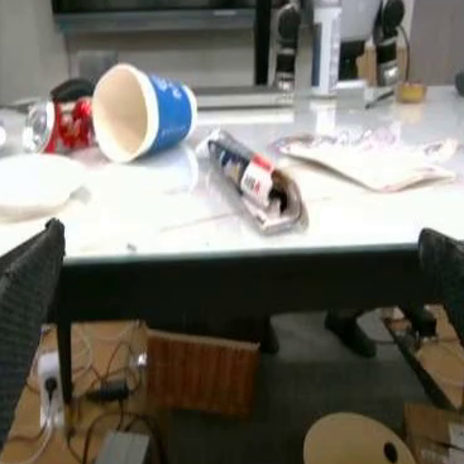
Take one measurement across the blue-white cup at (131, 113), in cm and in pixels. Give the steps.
Actual size ≈ 13.3 cm
Edge pixels: (92, 113), (196, 113)
Size in pixels = 196 − 92 = 104 px
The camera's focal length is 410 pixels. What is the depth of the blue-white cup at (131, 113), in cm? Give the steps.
Distance from the camera = focal length × actual size ÷ size in pixels = 410 × 13.3 ÷ 104 = 52.4 cm
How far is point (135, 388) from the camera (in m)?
1.439
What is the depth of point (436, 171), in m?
0.398
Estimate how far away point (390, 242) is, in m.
0.291
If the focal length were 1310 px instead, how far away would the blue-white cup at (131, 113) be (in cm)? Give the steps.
Distance from the camera = focal length × actual size ÷ size in pixels = 1310 × 13.3 ÷ 104 = 167.5 cm
